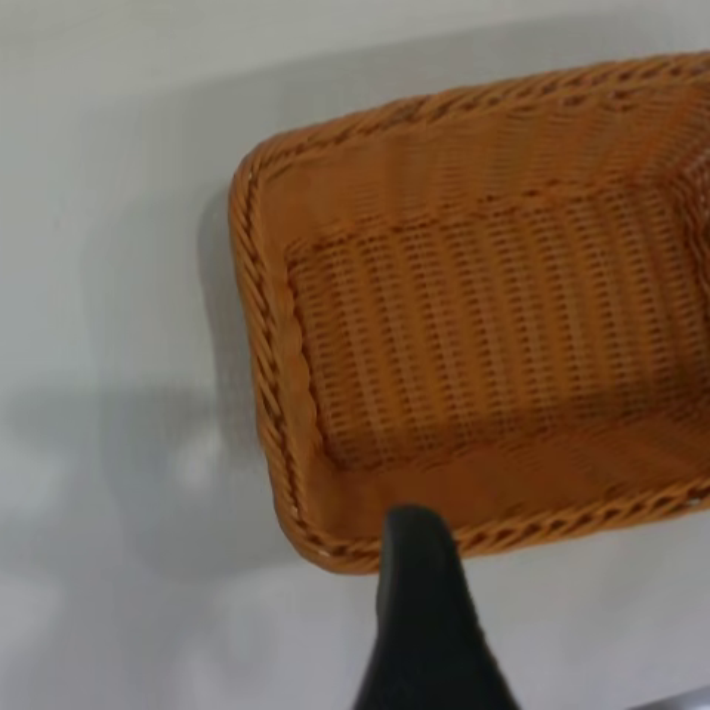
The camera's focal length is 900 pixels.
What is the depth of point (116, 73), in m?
0.505
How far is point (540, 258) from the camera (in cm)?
50.6
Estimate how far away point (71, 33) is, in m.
0.504
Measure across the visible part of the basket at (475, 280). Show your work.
Real size ≈ 21.3 cm
Edge pixels: (460, 89), (530, 543)
Apparent size = √((530 − 460)² + (543 − 89)²) = 459 px
